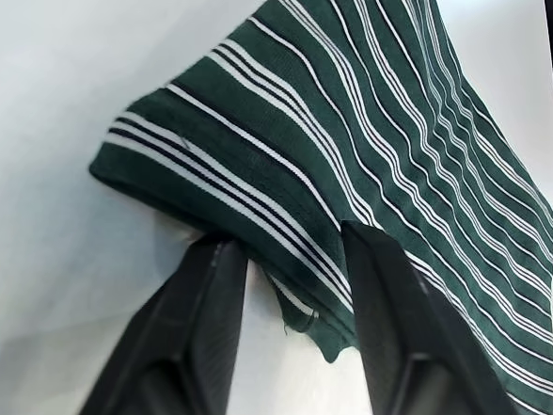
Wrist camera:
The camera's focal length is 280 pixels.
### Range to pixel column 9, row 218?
2.9 in.

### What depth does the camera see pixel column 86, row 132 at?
3.2 in.

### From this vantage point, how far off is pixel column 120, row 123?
3.1 in.

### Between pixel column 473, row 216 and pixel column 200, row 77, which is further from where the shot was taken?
Pixel column 473, row 216.

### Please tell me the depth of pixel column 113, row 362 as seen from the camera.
2.0 in.

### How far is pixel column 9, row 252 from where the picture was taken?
2.9 in.

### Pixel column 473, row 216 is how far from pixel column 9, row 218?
9.8 in.

